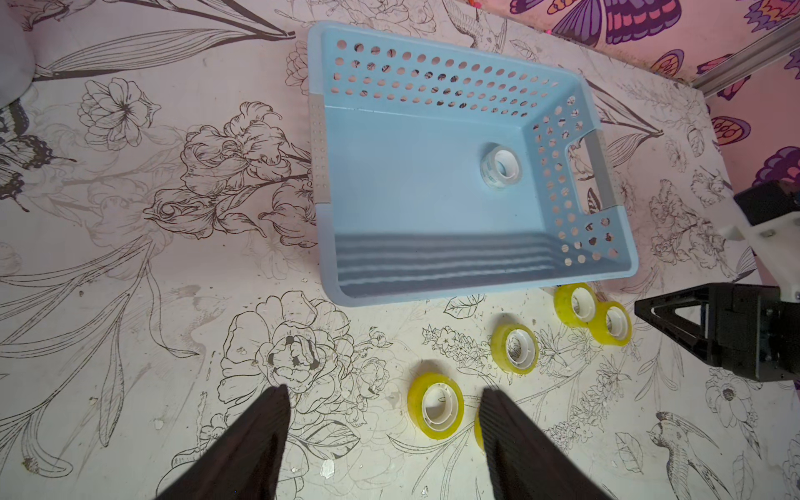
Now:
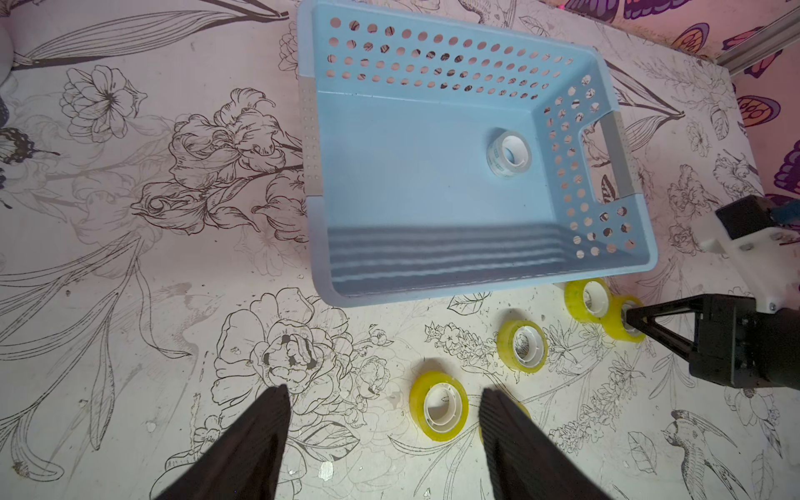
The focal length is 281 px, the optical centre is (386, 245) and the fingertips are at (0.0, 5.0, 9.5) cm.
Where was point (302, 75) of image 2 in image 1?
[312, 92]
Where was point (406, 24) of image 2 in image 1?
[407, 47]
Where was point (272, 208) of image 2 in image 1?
[278, 215]
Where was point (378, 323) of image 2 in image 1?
[377, 326]
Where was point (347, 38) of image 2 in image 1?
[351, 58]
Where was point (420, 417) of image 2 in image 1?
[418, 416]
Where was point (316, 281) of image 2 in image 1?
[325, 283]
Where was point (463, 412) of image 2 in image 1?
[458, 412]
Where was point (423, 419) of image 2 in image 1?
[421, 418]
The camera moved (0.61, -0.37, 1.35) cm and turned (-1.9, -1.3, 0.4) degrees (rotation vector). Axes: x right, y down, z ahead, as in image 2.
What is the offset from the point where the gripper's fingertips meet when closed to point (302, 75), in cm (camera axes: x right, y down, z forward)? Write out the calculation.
Match in image 1: (312, 92)
Lens distortion: small
Without the rotation = (312, 92) rotated by (1.9, 1.3, -0.4) degrees = (316, 81)
Shift in x = 316 − 302 = 14 px
Pixels from centre = 316 − 386 = -70 px
Depth = (focal length × move right − pixels from centre × move ahead) ÷ shift = (281 × 0.61 − (-70) × 1.35) ÷ 14 = (171.41 − (-94.5)) ÷ 14 = 265.91 ÷ 14 = 19.0 cm
Right of the camera ≈ -5.7 cm
Down from the camera ≈ -10.8 cm
From the fingertips = (right, down, depth) − fingertips = (-5.7, -10.8, 19.0) − (0.0, 5.0, 9.5) = (-5.7, -15.8, 9.5) cm
Would the fingertips close on that exact spot? no
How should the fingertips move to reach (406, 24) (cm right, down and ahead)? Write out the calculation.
Match in image 1: (407, 47)
Lens distortion: small
Without the rotation = (407, 47) rotated by (1.9, 1.3, -0.4) degrees = (413, 32)
Shift in y = 32 − 24 = 8 px, too small to triangulate
Estimated depth ≈ 22.5 cm
Right of the camera ≈ 1.6 cm
Down from the camera ≈ -16.6 cm
From the fingertips = (right, down, depth) − fingertips = (1.6, -16.6, 22.5) − (0.0, 5.0, 9.5) = (1.6, -21.6, 13.0) cm
Would the fingertips close on that exact spot? no
